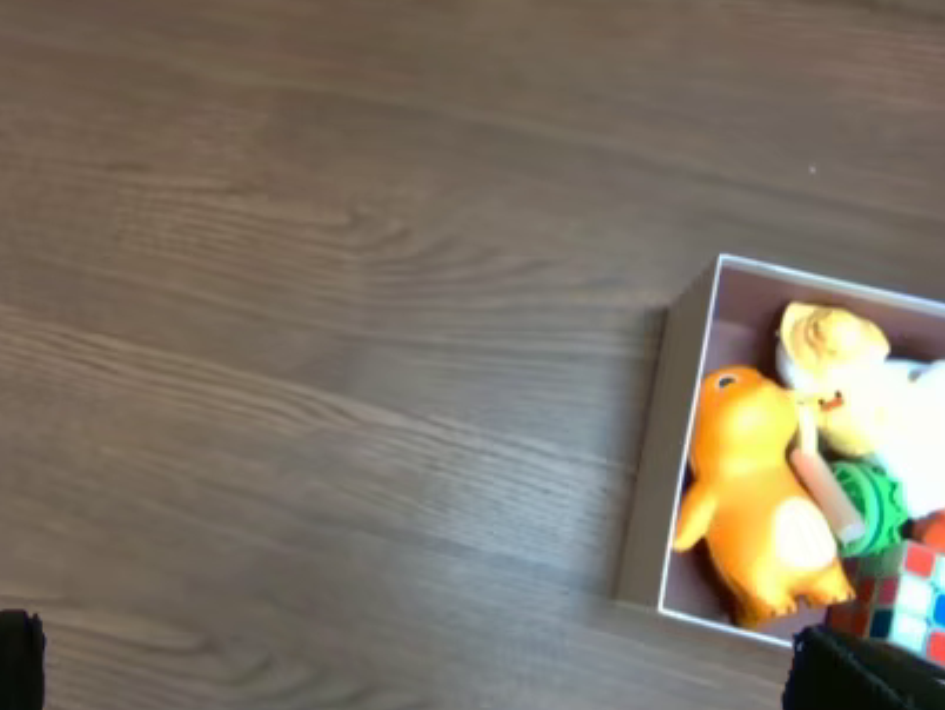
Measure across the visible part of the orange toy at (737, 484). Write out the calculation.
Real size ≈ 13.0 cm
Edges: (705, 379), (777, 615)
Size in pixels = √((777 − 705)² + (615 − 379)²) = 247 px
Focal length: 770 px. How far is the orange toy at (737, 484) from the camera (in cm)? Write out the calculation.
Distance from the camera = focal length × real size / size in pixels = 770 × 13.0 / 247 = 40.5 cm
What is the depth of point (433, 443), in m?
0.479
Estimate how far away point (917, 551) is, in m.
0.402
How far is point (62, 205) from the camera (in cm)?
51.8
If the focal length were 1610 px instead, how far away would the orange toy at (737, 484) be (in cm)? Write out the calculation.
Distance from the camera = focal length × real size / size in pixels = 1610 × 13.0 / 247 = 84.7 cm
